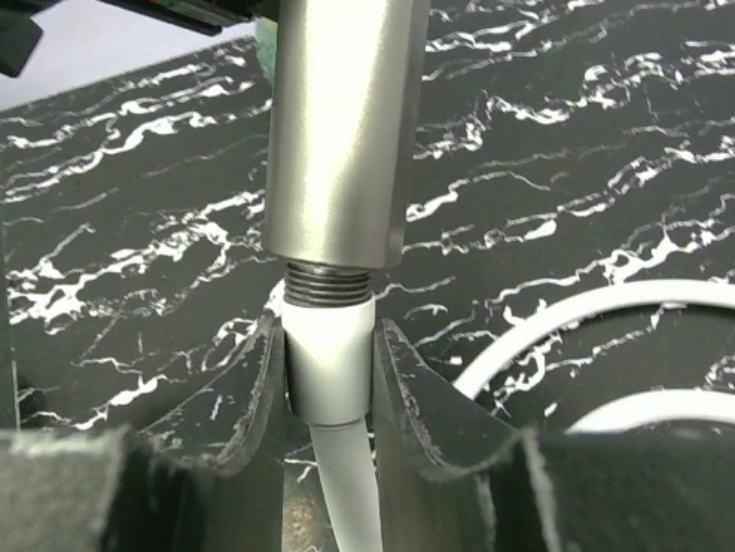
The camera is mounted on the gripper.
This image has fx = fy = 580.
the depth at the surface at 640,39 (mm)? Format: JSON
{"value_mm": 542}
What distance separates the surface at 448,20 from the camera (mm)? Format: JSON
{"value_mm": 577}
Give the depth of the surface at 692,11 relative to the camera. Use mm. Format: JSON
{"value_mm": 566}
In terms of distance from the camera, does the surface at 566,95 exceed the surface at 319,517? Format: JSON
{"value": true}
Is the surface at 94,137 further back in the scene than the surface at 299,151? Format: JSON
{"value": true}
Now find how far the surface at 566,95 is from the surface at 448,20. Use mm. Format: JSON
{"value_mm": 156}
